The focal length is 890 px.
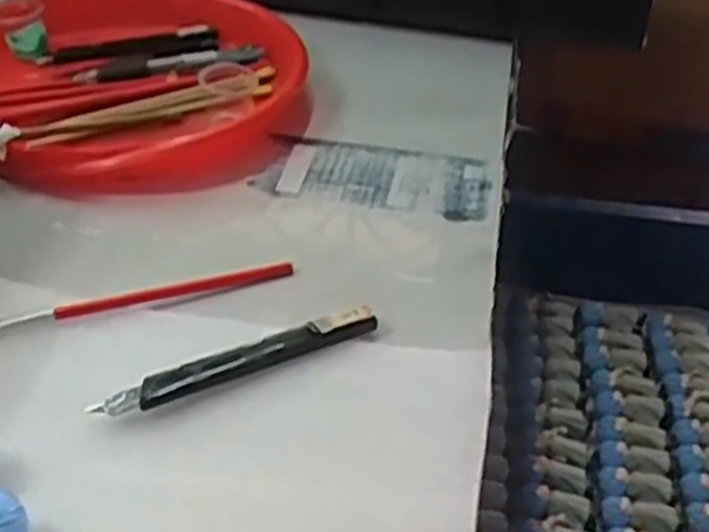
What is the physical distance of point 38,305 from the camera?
0.446 m

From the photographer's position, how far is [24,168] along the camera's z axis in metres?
0.550

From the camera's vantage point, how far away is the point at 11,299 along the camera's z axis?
0.448 m

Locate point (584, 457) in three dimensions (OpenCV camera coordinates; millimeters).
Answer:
(186, 156, 709)

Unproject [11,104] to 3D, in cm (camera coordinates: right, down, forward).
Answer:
(-22.8, -10.6, 60.7)

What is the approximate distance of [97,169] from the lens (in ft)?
1.868

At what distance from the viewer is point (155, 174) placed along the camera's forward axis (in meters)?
0.572

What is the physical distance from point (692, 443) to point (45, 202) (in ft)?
1.743

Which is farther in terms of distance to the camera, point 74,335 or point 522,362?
point 522,362

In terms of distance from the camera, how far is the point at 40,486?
14.24 inches

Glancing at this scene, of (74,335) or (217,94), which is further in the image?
(217,94)

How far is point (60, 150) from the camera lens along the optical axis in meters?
0.567

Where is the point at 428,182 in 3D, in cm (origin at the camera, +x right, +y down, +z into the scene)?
(4.8, -5.3, 57.3)

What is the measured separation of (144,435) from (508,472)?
1.258 feet

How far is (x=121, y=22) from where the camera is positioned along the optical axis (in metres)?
0.754

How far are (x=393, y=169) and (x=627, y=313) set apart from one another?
387mm

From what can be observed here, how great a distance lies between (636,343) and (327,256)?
43.8cm

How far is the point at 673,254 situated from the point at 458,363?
1.607ft

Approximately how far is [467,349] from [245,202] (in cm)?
18.2

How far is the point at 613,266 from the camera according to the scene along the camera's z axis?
0.853m

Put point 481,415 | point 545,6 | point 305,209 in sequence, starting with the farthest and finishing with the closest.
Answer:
1. point 545,6
2. point 305,209
3. point 481,415

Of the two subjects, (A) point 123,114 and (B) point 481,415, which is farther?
(A) point 123,114

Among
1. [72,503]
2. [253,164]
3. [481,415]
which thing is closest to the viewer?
[72,503]
